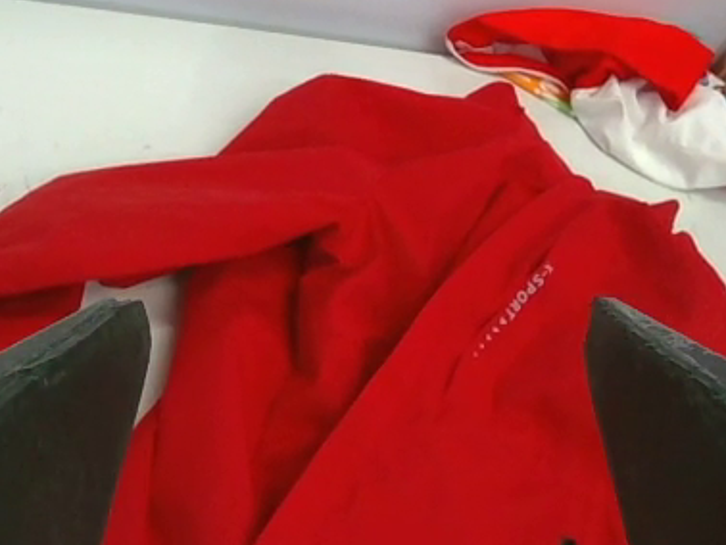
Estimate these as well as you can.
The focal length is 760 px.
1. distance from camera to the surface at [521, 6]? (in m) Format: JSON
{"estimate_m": 0.848}
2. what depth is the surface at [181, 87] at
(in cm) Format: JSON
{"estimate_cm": 64.6}
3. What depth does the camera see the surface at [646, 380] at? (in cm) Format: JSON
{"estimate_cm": 11.7}
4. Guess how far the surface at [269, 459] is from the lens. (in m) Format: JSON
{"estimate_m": 0.424}
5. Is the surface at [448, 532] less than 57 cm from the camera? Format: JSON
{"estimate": true}
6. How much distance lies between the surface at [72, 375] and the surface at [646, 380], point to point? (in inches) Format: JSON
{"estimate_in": 3.5}
